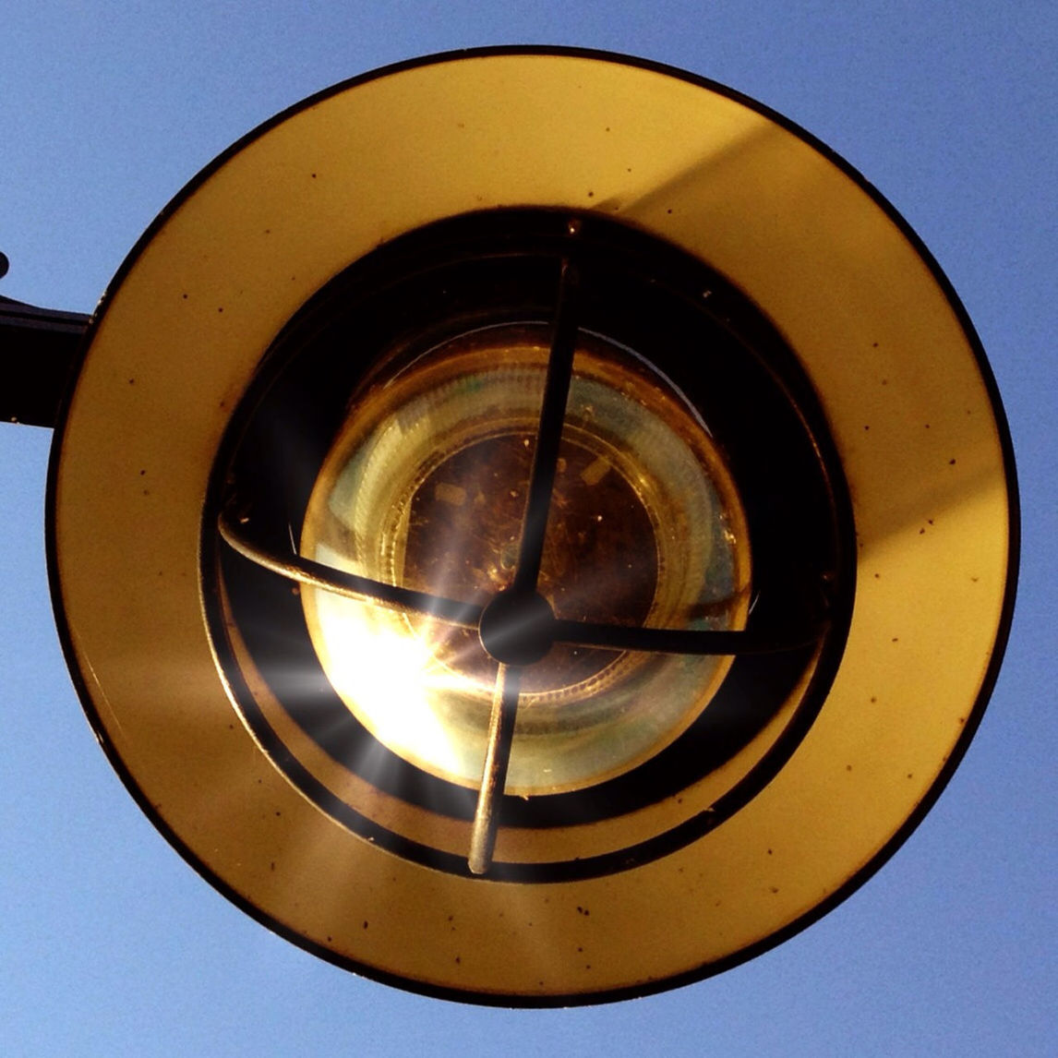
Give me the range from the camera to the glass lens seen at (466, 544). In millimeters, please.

809 mm.

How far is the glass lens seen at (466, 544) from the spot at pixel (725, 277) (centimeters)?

15.8 cm.

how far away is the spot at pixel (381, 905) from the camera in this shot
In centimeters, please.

83.9 cm.

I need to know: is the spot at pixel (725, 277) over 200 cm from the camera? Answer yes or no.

No.

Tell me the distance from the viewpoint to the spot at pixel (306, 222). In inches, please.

31.5 in.

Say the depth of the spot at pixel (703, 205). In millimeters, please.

786 mm.

